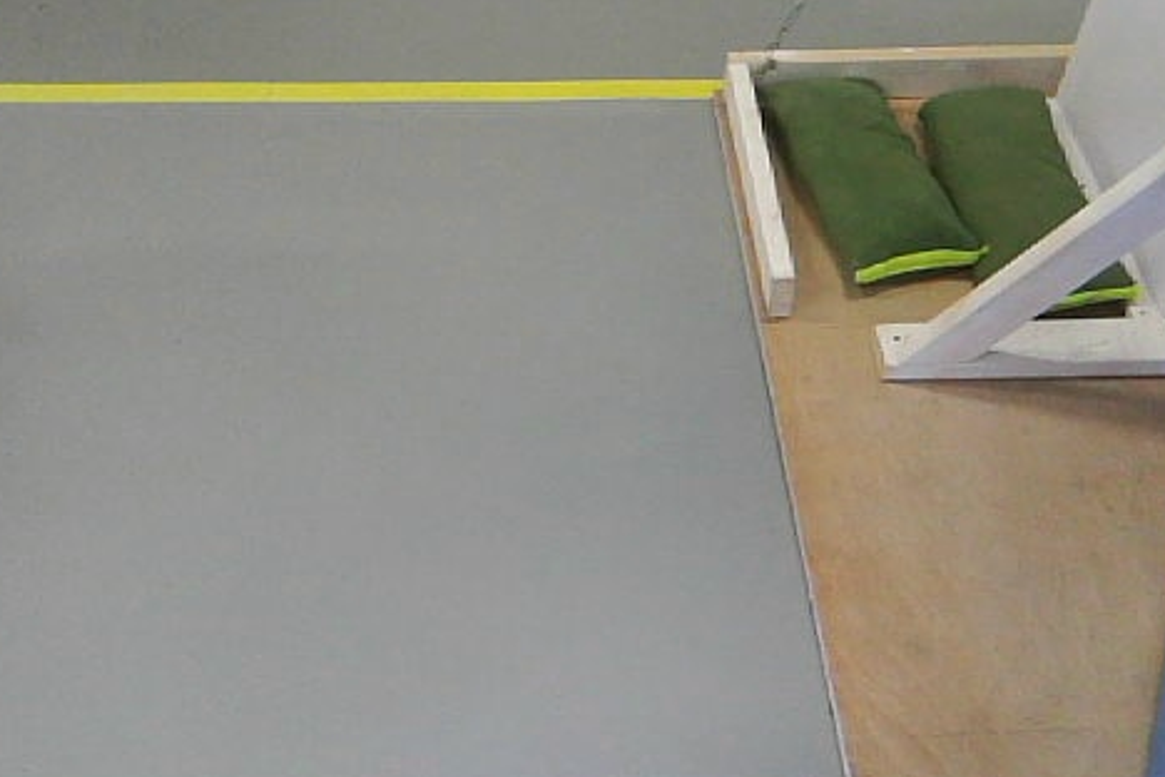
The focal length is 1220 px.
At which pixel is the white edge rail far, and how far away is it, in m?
(1036, 65), 2.036 m
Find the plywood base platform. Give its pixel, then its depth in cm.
(994, 569), 149.8 cm
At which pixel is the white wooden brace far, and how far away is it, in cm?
(1009, 342), 166.5 cm
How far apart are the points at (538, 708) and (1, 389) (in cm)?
91.0
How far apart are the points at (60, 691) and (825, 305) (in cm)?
113.2
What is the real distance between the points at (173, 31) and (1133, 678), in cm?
193.9
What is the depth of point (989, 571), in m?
1.495
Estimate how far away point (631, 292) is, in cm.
183.2
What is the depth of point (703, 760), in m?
1.350
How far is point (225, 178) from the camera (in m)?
2.020
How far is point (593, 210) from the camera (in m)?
1.958
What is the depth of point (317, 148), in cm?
205.1
